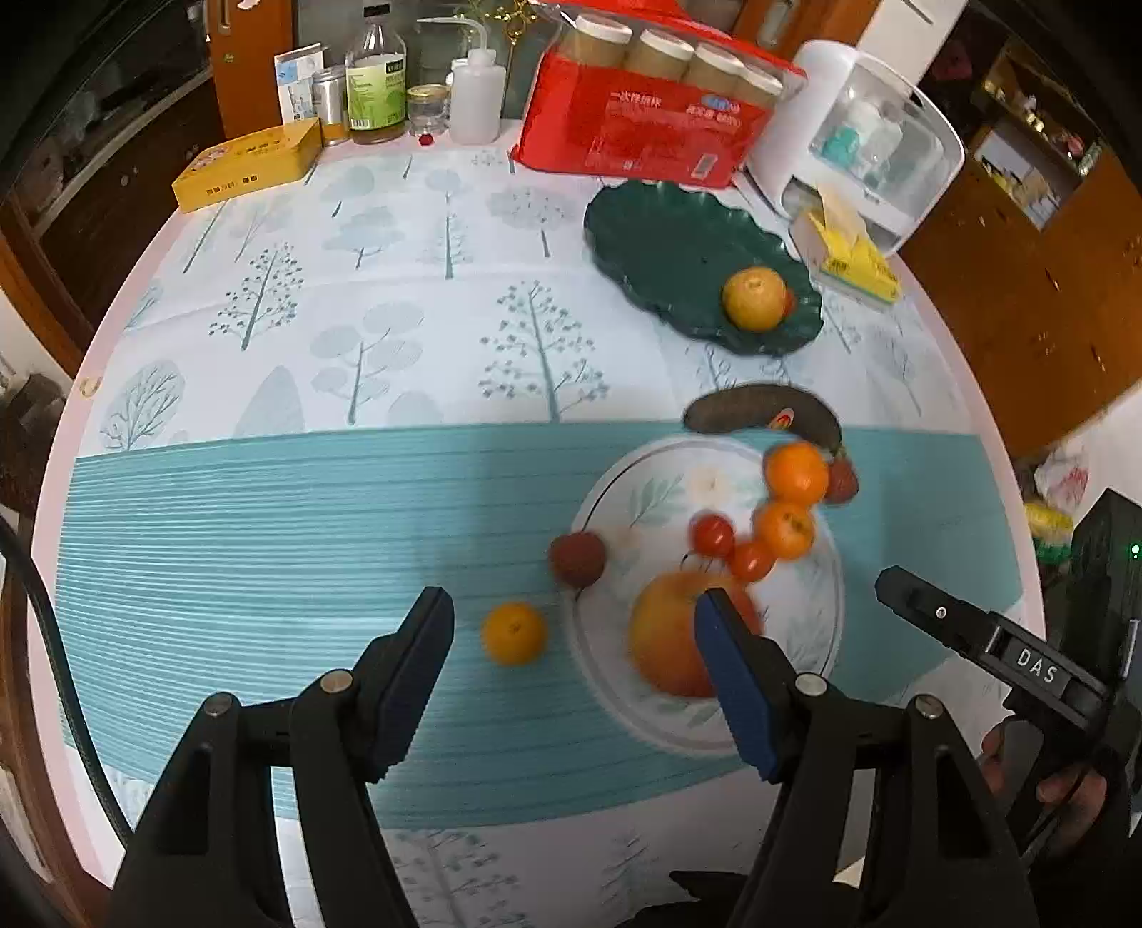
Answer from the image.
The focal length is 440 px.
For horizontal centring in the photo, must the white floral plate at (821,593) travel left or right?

Left.

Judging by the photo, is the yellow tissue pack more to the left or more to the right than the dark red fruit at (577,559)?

Right.

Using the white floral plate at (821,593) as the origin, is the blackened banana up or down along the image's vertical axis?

Up.

